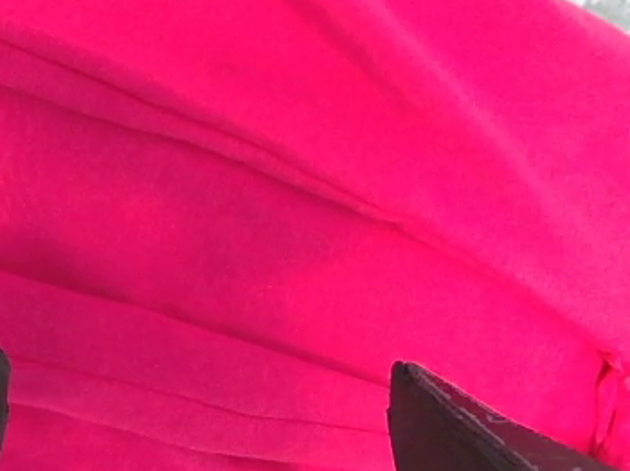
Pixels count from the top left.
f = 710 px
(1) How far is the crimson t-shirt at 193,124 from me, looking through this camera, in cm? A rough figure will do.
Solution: 19 centimeters.
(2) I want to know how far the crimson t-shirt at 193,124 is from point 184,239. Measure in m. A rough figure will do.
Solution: 0.03 meters.
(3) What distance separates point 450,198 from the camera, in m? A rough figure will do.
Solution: 0.23 meters.
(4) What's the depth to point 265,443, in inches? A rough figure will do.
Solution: 9 inches.
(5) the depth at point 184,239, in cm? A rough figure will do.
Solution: 20 centimeters.
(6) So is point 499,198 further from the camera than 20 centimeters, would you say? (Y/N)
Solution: Y.
